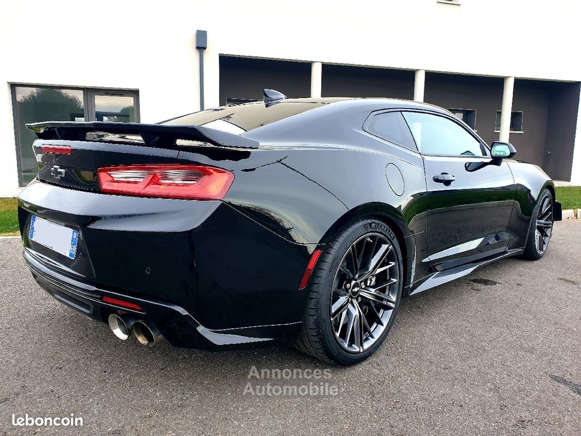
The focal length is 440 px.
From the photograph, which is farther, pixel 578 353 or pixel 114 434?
pixel 578 353

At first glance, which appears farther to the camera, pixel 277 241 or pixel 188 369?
pixel 188 369

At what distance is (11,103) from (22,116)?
343mm

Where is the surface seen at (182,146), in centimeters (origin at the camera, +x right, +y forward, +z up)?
(-43, 177, 29)

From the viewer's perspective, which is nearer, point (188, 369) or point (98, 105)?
point (188, 369)

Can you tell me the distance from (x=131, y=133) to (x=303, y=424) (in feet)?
4.61

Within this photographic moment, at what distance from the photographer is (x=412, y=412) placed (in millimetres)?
1926

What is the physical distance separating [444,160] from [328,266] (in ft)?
4.65

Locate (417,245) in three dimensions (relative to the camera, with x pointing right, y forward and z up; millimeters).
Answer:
(780, 2713, -169)

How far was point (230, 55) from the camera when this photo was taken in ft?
32.4

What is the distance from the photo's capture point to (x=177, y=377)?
85.0 inches

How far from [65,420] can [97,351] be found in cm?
59

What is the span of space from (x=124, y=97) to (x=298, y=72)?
508 centimetres

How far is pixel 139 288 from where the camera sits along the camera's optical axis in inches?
70.3

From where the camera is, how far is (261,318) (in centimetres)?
193

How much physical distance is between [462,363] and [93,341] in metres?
2.05

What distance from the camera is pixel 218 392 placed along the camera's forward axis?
2.05m

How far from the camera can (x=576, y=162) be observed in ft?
45.5

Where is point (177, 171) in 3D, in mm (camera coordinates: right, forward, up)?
(-450, 1754, 183)

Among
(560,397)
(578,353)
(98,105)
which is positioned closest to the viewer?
(560,397)

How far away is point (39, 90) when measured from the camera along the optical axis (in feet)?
29.3

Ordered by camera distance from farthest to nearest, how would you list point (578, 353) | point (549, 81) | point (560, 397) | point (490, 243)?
point (549, 81)
point (490, 243)
point (578, 353)
point (560, 397)

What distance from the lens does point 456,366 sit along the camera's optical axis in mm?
2334
